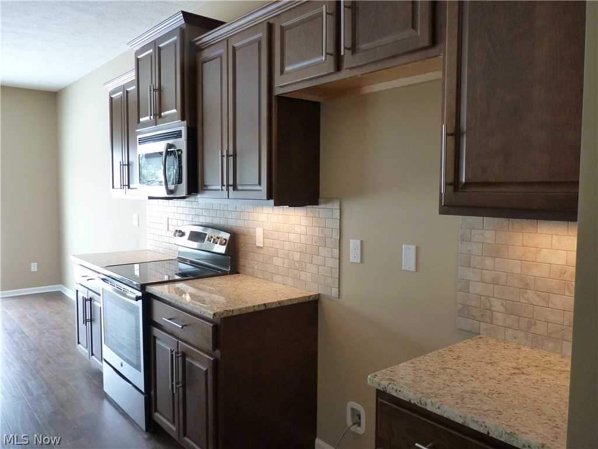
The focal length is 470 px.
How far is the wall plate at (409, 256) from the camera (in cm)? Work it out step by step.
Endpoints: (409, 244), (409, 271)
Real span ~ 11.6 cm
Span in the image = 271 - 244 = 27 px
Depth = focal length * real span / span in the image = 470 * 11.6 / 27 = 201.9 cm
